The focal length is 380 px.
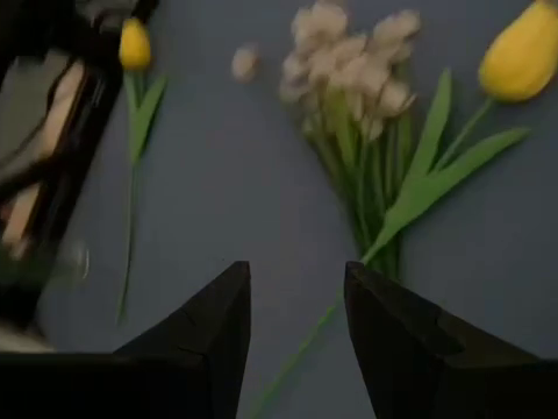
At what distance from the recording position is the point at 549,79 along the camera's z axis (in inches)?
8.07

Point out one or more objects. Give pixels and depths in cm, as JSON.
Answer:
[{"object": "white sprig", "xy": [345, 70], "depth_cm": 24.0}, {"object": "yellow tulip", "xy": [523, 52], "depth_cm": 19.9}]

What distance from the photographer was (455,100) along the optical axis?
0.240 m

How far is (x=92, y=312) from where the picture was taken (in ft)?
1.399

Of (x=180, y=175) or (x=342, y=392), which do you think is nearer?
(x=342, y=392)

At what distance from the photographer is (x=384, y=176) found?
0.245 meters

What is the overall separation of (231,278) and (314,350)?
19.7 centimetres

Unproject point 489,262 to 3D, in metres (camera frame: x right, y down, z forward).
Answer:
(0.118, 0.030, 0.215)

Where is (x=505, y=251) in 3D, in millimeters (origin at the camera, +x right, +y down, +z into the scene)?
(125, 23, 212)

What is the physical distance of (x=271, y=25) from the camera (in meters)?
0.340

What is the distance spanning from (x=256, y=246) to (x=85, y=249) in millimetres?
263

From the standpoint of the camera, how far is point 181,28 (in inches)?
16.40

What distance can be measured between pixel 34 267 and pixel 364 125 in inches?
15.43

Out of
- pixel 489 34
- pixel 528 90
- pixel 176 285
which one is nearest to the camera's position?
pixel 528 90

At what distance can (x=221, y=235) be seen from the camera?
0.332m

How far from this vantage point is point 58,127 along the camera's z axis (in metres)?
0.547

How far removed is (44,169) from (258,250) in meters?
0.316

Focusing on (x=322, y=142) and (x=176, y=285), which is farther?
(x=176, y=285)
